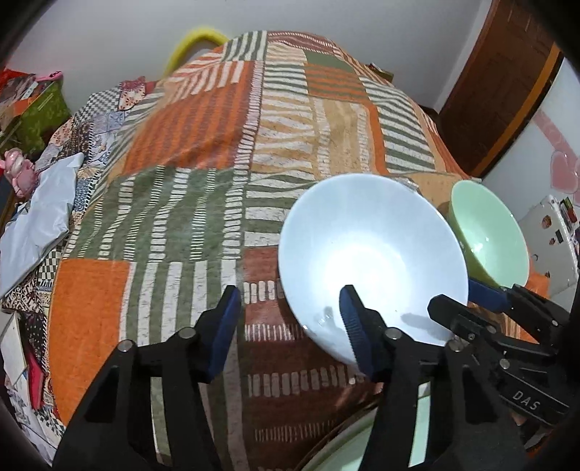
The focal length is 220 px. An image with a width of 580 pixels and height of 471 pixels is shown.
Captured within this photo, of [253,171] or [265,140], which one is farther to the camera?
[265,140]

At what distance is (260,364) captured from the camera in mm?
130

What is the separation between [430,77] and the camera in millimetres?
1332

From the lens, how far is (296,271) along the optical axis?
12.7 cm

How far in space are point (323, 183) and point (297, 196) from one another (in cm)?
6.2

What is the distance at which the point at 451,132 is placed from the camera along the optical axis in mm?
1533

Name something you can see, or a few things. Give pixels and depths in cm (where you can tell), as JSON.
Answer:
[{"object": "brown door", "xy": [500, 83]}, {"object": "pale green plate", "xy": [424, 435]}, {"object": "white bowl", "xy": [369, 249], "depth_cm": 18.0}, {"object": "white cloth", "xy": [32, 225]}, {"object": "pale green bowl", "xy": [487, 232]}, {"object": "bedspread", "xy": [217, 152], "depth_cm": 23.9}]

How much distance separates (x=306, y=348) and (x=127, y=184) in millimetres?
243

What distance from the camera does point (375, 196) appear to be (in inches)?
6.68

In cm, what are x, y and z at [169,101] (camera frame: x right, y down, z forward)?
(-22.0, -24.0, 30.6)

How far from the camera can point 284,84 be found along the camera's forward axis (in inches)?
12.36

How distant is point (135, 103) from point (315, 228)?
2.584ft

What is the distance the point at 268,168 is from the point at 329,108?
0.541ft

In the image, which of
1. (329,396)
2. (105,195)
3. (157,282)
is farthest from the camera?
(105,195)

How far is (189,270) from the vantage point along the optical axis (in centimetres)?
16.4

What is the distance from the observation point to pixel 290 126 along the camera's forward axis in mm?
276

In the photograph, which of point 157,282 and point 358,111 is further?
point 358,111

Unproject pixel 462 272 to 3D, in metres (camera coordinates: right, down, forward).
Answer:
(0.131, 0.029, 0.131)
